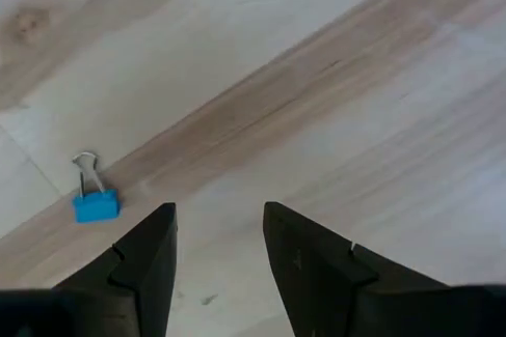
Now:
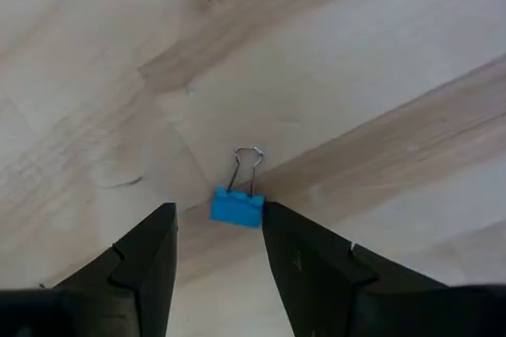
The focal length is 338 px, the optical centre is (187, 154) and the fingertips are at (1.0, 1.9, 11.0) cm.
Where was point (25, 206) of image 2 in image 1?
out of view
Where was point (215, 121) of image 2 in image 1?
[50, 133]
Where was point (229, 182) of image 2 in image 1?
[81, 187]
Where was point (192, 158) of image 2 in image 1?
[36, 166]
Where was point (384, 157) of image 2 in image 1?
[193, 152]
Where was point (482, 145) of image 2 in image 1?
[265, 136]
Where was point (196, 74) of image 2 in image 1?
[25, 94]
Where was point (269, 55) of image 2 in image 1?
[84, 73]
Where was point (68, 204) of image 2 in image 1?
out of view
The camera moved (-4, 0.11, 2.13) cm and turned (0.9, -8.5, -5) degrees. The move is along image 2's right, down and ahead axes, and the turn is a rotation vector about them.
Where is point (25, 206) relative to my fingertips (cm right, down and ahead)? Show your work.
Same point in image 1: out of view, so can't triangulate
Estimated depth ≈ 12.8 cm
Right of the camera = (x − centre x) × depth ÷ focal length = (25 − 187) × 12.8 ÷ 338 = -6.1 cm
Down from the camera = (y − centre y) × depth ÷ focal length = (206 − 154) × 12.8 ÷ 338 = 2.0 cm
Offset = (right, down, depth) − fingertips = (-6.1, 2.0, 12.8) − (1.0, 1.9, 11.0) = (-7.1, 0.1, 1.8) cm
Would the fingertips close on that exact spot? no
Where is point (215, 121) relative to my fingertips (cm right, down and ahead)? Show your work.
Same point in image 1: (50, 133)
Lens distortion: small
With the camera's turn undone = (50, 133) rotated by (-0.9, 8.5, 5) degrees = (107, 130)
Shift in x = 107 − 215 = -108 px
Pixels from centre = 107 − 187 = -80 px
Depth = (focal length × move right − pixels from centre × move ahead) ÷ shift = (338 × (-4) − (-80) × 2.13) ÷ (-108) = (-1352 − (-170.4)) ÷ (-108) = -1181.6 ÷ (-108) = 10.9 cm
Right of the camera = (x − centre x) × depth ÷ focal length = (215 − 187) × 10.9 ÷ 338 = 0.9 cm
Down from the camera = (y − centre y) × depth ÷ focal length = (121 − 154) × 10.9 ÷ 338 = -1.1 cm
Offset = (right, down, depth) − fingertips = (0.9, -1.1, 10.9) − (1.0, 1.9, 11.0) = (-0.1, -3.0, -0.1) cm
Would the fingertips close on that exact spot? no
